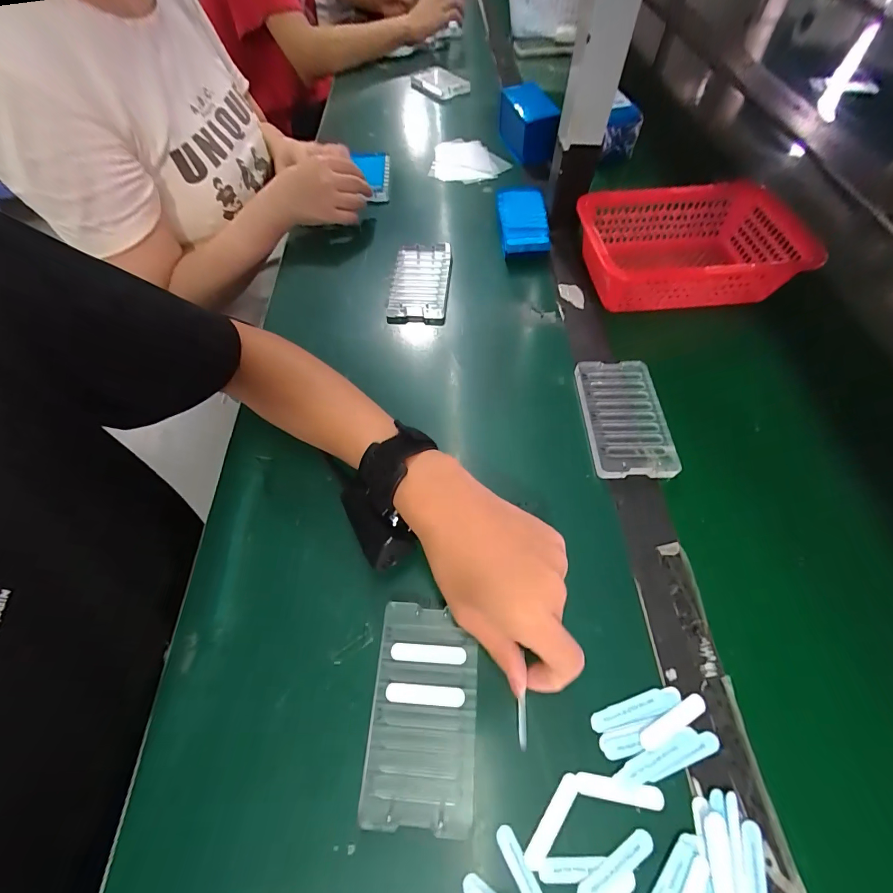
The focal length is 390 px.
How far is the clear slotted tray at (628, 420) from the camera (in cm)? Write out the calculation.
Edges: (625, 360), (652, 479)
Physical size: about 11.3 cm
Apparent size = sqrt((652 - 625)^2 + (479 - 360)^2) = 122 px
Depth = focal length * physical size / apparent size = 390 * 11.3 / 122 = 36.1 cm
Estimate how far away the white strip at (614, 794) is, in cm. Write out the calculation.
Edges: (576, 782), (664, 800)
Physical size: about 5.4 cm
Apparent size = sqrt((664 - 576)^2 + (800 - 782)^2) = 90 px
Depth = focal length * physical size / apparent size = 390 * 5.4 / 90 = 23.4 cm
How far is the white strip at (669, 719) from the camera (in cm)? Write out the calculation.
Edges: (641, 746), (703, 699)
Physical size: about 4.9 cm
Apparent size = sqrt((703 - 641)^2 + (746 - 699)^2) = 78 px
Depth = focal length * physical size / apparent size = 390 * 4.9 / 78 = 24.5 cm
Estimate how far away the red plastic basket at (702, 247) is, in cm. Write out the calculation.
Edges: (583, 260), (821, 242)
Physical size: about 27.0 cm
Apparent size = sqrt((821 - 583)^2 + (260 - 242)^2) = 239 px
Depth = focal length * physical size / apparent size = 390 * 27.0 / 239 = 44.1 cm
